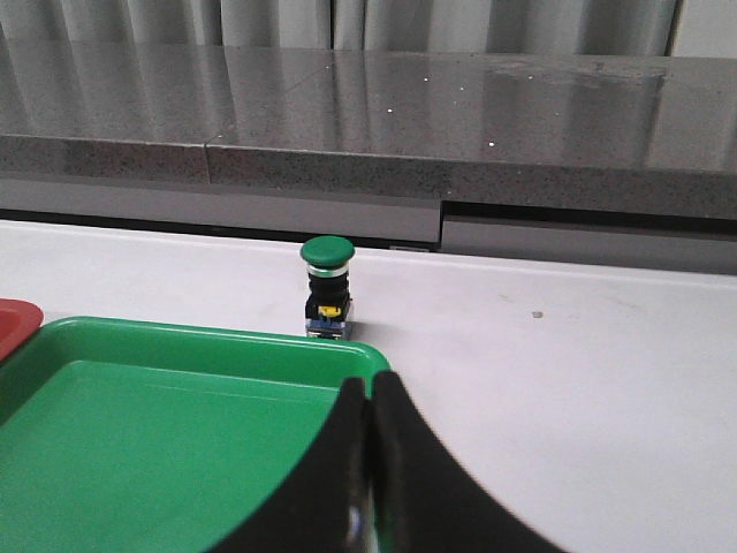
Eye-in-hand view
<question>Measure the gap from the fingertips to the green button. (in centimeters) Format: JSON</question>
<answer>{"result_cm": 28.0}</answer>
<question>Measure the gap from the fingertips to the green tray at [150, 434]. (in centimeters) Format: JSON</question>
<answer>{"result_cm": 27.5}</answer>
